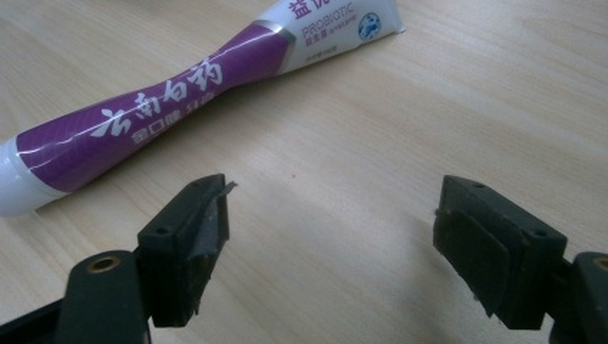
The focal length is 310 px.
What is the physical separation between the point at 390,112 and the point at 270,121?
0.06 metres

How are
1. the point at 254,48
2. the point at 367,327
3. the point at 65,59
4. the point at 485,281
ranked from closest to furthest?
the point at 485,281, the point at 367,327, the point at 254,48, the point at 65,59

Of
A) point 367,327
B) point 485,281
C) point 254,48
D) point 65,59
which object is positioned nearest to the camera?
point 485,281

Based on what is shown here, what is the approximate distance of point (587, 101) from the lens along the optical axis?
134 mm

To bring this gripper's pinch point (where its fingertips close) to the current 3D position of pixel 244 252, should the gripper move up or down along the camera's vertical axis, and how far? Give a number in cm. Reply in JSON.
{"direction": "down", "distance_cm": 2.5}

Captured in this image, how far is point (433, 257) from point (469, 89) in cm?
8.0

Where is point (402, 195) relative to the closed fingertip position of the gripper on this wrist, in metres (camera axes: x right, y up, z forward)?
(0.031, -0.003, 0.012)

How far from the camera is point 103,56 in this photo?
0.589 feet

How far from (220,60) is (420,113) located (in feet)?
0.29

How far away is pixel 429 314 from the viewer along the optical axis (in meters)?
0.11

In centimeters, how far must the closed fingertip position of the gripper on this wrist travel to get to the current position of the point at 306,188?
1.9

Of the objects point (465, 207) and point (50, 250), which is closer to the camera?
point (465, 207)

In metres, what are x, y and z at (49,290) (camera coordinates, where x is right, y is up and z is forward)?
(-0.101, -0.047, 0.123)

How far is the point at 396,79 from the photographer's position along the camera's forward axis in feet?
0.49

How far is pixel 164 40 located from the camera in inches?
7.06

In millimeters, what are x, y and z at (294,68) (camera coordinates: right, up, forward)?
(-4, 48, 145)

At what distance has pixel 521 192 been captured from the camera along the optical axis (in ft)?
0.39

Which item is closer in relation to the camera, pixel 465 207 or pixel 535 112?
pixel 465 207

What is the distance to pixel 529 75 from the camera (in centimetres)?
14.3

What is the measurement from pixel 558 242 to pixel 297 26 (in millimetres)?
116

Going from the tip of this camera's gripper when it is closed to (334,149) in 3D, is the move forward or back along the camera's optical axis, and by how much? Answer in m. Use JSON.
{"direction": "forward", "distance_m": 0.024}

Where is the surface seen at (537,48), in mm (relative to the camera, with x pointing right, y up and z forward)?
(113, 60, 149)

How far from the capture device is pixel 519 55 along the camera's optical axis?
0.15 m

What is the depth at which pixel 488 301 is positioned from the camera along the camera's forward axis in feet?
0.23

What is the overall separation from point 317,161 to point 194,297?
80mm

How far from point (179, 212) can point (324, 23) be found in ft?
0.35

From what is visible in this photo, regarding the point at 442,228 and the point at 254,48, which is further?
the point at 254,48
